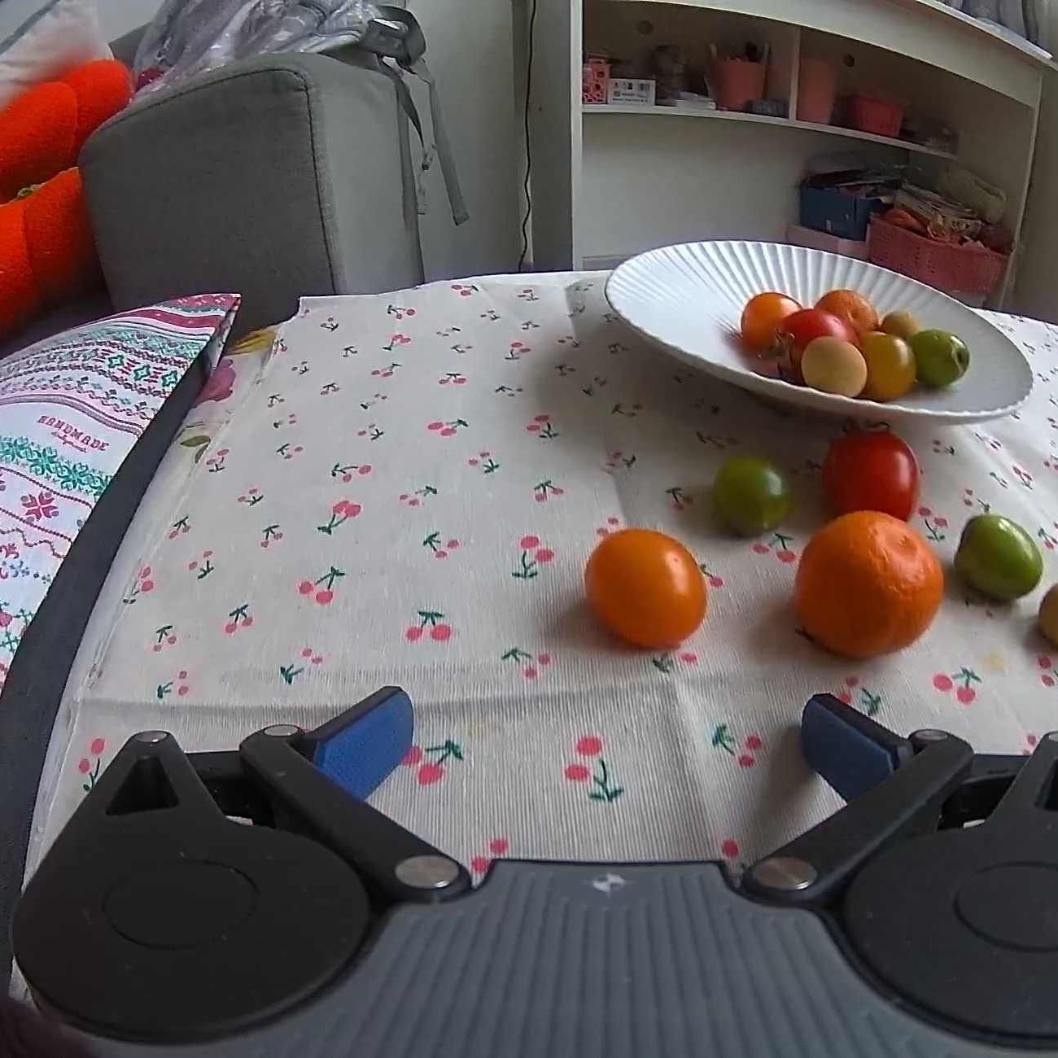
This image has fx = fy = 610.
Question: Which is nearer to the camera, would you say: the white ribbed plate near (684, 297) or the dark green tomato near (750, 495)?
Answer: The dark green tomato.

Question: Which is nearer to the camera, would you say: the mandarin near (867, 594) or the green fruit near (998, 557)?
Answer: The mandarin.

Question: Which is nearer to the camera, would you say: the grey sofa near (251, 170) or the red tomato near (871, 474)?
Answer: The red tomato.

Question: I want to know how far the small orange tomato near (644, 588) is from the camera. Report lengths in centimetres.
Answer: 15.5 cm.

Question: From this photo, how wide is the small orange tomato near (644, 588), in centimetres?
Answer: 3.5 cm.

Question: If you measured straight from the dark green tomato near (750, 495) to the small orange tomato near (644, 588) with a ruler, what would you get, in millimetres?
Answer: 58 mm.

